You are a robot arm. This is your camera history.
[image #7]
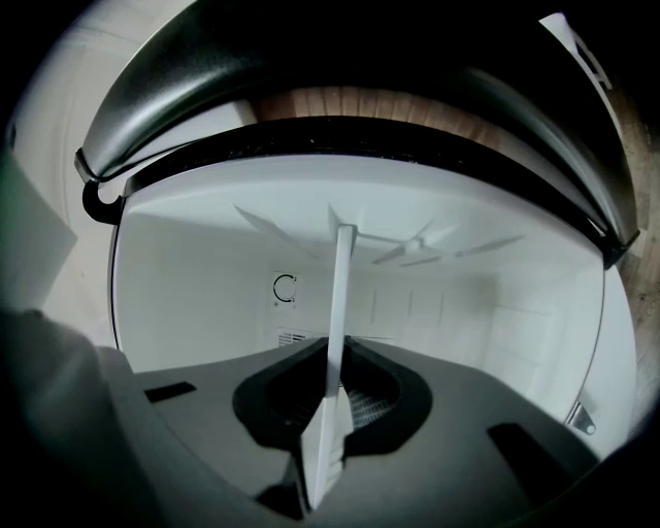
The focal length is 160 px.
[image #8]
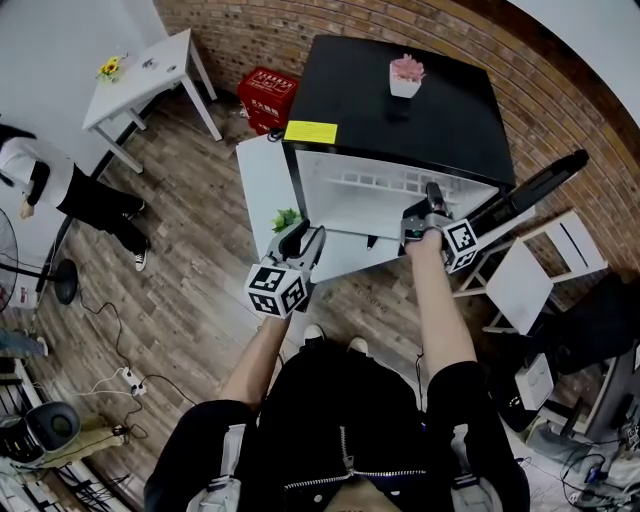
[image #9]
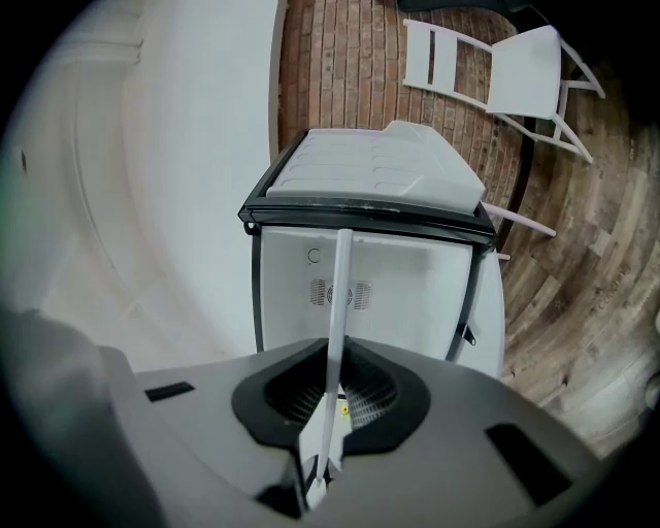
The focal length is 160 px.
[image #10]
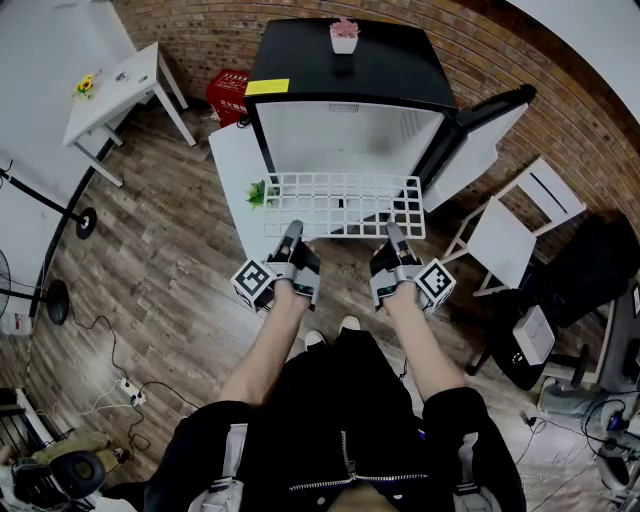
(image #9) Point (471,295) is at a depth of 25cm.
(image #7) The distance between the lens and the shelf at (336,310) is 8cm.
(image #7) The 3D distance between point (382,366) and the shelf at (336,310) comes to 4cm.
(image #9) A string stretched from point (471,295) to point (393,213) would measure 24cm.
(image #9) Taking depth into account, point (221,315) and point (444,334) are 190cm apart.
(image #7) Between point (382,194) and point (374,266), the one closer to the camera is point (382,194).
